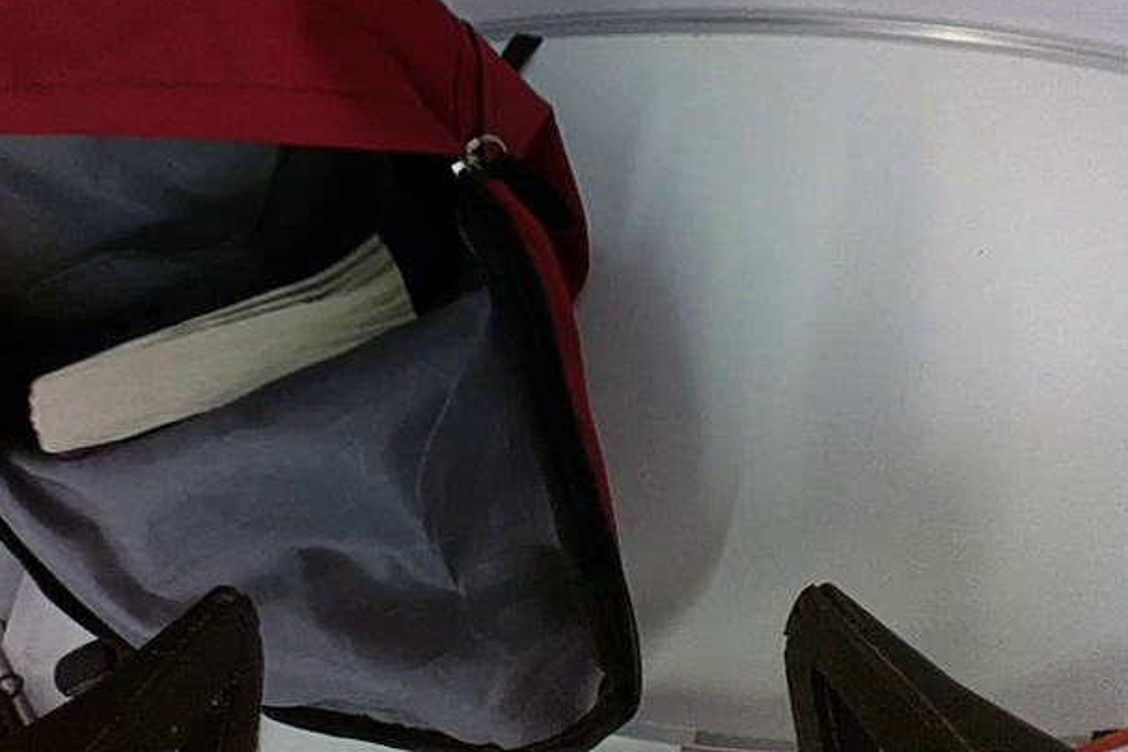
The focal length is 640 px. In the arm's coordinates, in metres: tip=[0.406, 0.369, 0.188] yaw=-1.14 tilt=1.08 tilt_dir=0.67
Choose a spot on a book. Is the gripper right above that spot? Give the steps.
Book: pixel (233, 349)
Spot straight below the gripper: (718, 645)
Offset right in the image ≈ -0.105 m
Offset up in the image ≈ 0.078 m
Image right, in the arm's axes = (cos(yaw), sin(yaw)) = (cos(-1.14), sin(-1.14)) = (0.418, -0.909)
Image up, in the arm's axes = (-sin(yaw), cos(yaw)) = (0.909, 0.418)
Move = offset right × image right + offset up × image up = -0.105 × (0.418, -0.909) + 0.078 × (0.909, 0.418) = (0.027, 0.128) m
Goal = tip + move = (0.406, 0.369) + (0.027, 0.128) = (0.433, 0.497) m
Distance to move = √(0.027² + 0.128²) = 0.131 m
Lined up (within 0.02 m)? 0.131 ≥ 0.02, so no
